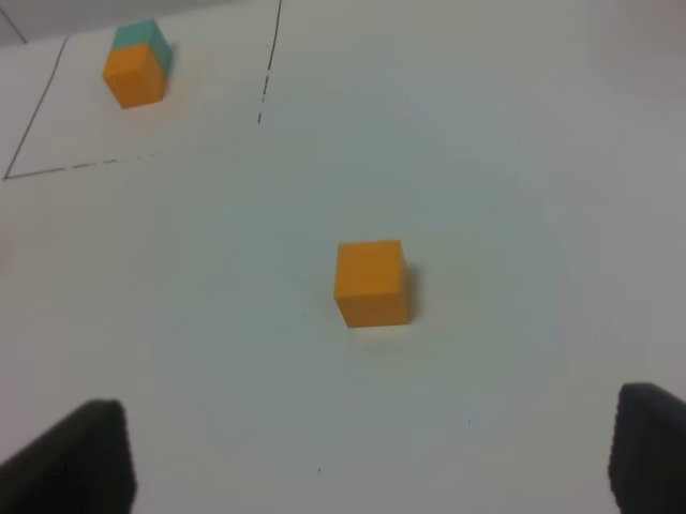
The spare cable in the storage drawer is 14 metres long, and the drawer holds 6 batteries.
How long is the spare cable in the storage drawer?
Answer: 14 metres
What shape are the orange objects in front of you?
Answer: They are cube-shaped.
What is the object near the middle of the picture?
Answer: An orange cube
Check whether the distance from the camera to the orange cube at pixel (372, 282) is below 600 mm.
Answer: Yes.
The spot at pixel (220, 80) to the orange cube at pixel (372, 282), how far?
Answer: Approximately 337 mm.
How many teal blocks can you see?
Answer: There is one teal block.
